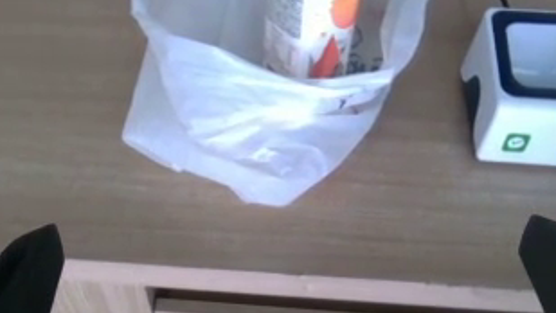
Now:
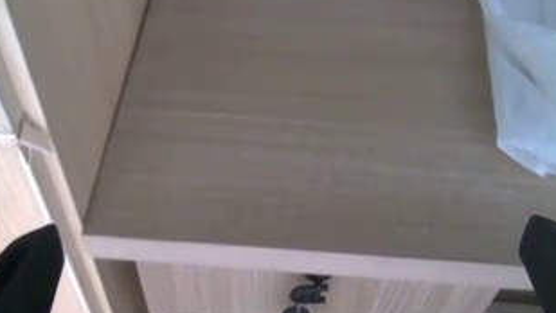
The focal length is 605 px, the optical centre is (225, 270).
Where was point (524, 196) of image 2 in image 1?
[153, 192]
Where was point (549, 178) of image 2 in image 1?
[183, 174]
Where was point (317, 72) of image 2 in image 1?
[0, 73]
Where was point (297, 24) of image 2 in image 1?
[2, 25]
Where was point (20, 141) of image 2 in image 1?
out of view
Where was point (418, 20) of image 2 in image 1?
[124, 19]
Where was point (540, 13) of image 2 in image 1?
[221, 10]
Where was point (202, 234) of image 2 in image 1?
out of view
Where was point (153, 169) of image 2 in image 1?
out of view
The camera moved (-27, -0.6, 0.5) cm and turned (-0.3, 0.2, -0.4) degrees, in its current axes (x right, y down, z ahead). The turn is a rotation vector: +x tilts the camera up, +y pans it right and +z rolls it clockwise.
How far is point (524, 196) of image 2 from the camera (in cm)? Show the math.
Same point in image 1: (153, 192)
Lens distortion: small
Corrected for the turn = (153, 192) rotated by (0.3, -0.2, 0.4) degrees = (151, 188)
Shift in x = 151 - 524 = -373 px
Pixels from centre = 151 - 225 = -74 px
Depth = (focal length * move right - pixels from centre * move ahead) / shift = (605 * (-27) - (-74) * 0.5) / (-373) = (-16335 - (-37)) / (-373) = -16298 / (-373) = 43.7 cm
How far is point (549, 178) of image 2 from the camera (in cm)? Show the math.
Same point in image 1: (183, 174)
Lens distortion: small
Corrected for the turn = (183, 174) rotated by (0.3, -0.2, 0.4) degrees = (182, 170)
Shift in x = 182 - 549 = -367 px
Pixels from centre = 182 - 225 = -43 px
Depth = (focal length * move right - pixels from centre * move ahead) / shift = (605 * (-27) - (-43) * 0.5) / (-367) = (-16335 - (-21.5)) / (-367) = -16313.5 / (-367) = 44.5 cm
